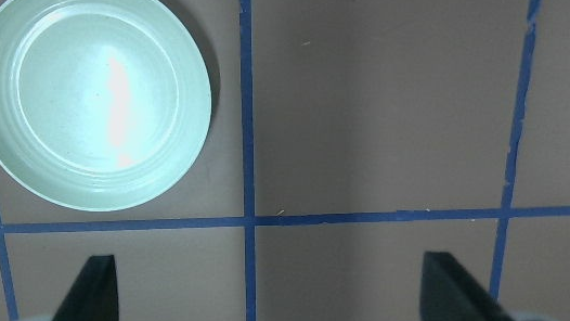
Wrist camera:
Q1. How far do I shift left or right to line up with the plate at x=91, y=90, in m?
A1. 0.139 meters to the left

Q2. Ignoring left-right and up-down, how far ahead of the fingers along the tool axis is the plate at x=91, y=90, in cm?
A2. 28.3 centimeters

